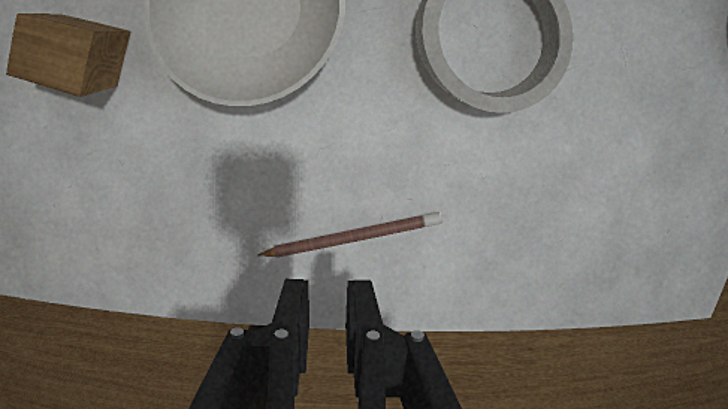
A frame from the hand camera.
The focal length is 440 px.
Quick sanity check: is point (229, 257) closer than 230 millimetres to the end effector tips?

yes

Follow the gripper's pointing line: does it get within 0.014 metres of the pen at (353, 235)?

no

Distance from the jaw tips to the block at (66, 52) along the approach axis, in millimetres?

68 millimetres

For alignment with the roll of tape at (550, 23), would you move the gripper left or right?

right

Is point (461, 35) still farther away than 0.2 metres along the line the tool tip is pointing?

no

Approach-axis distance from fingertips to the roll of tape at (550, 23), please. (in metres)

0.101 metres

